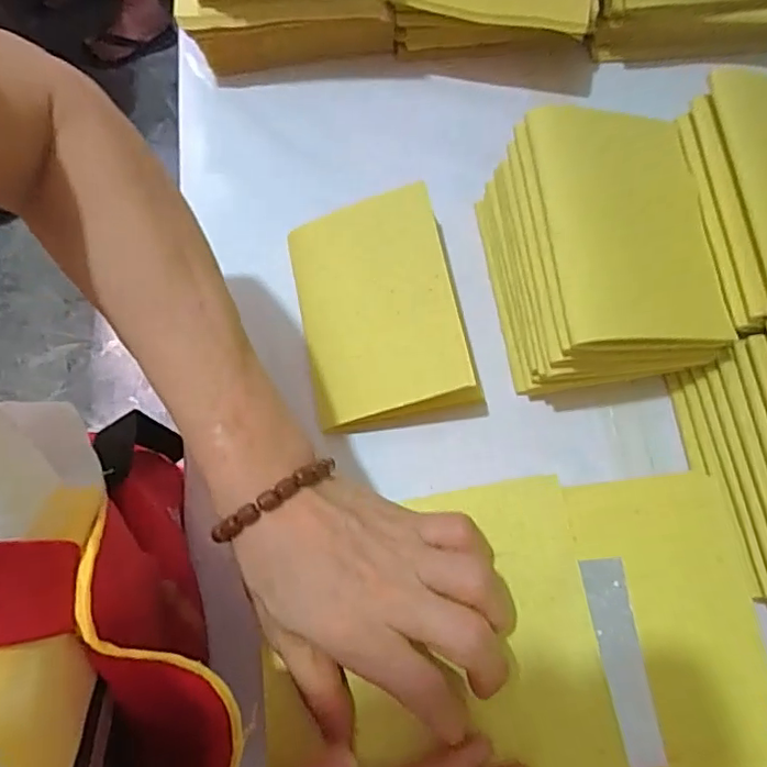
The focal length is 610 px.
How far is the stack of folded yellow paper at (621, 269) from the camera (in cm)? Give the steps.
Edges: (565, 105), (629, 380)
Actual span ~ 19.1 cm
Apparent span = sqrt((629 - 565)**2 + (380 - 105)**2) = 282 px
Depth = focal length * actual span / apparent span = 610 * 19.1 / 282 = 41.3 cm
